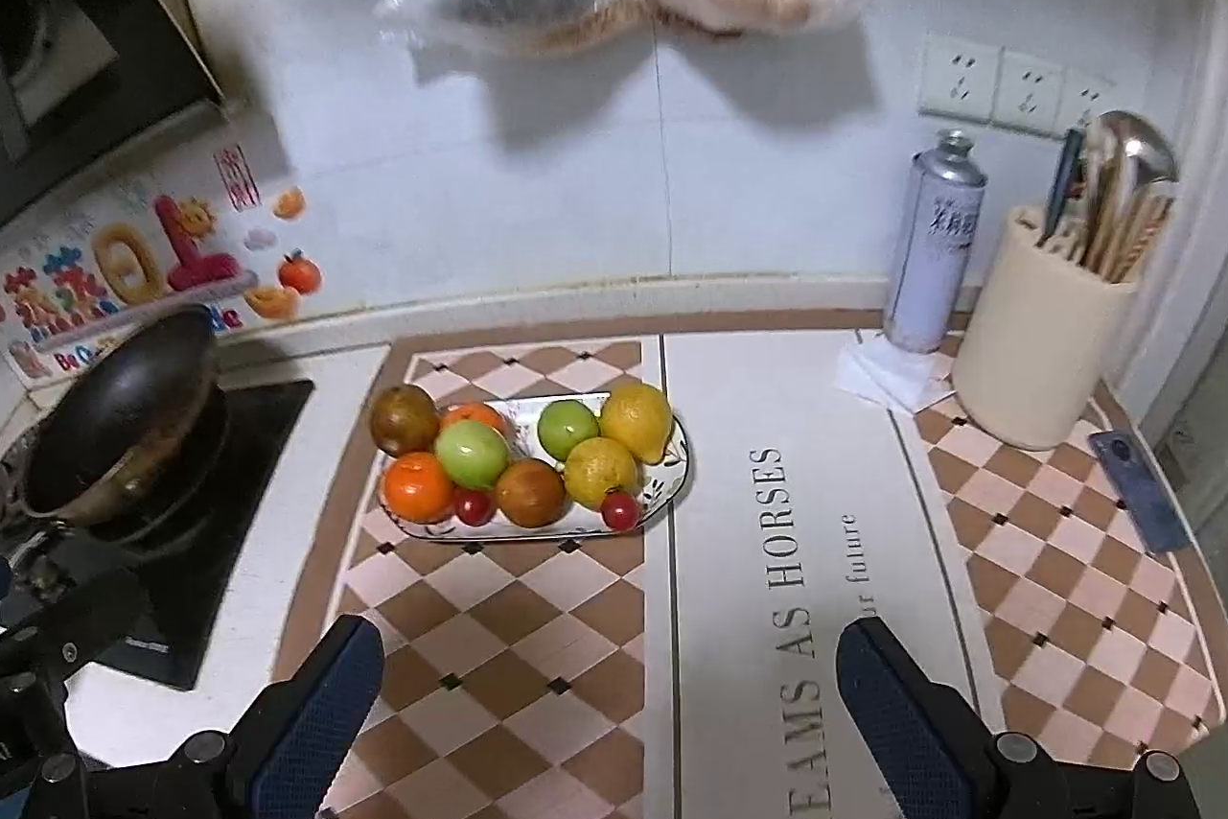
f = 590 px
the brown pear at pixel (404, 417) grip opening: 6.4 centimeters
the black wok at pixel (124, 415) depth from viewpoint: 56.3 centimeters
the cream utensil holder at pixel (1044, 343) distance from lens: 40.9 centimeters
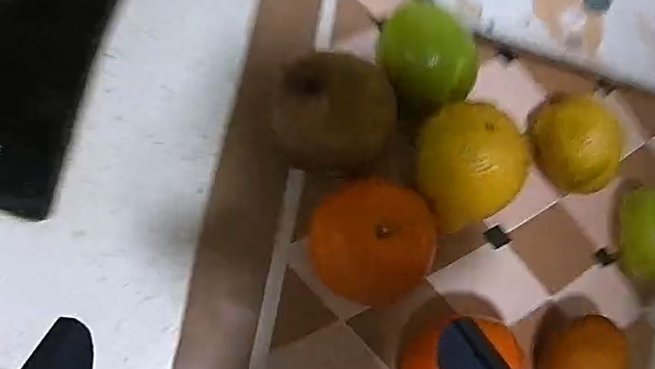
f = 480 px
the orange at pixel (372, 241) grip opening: 5.7 centimeters
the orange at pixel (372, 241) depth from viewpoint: 18.8 centimeters
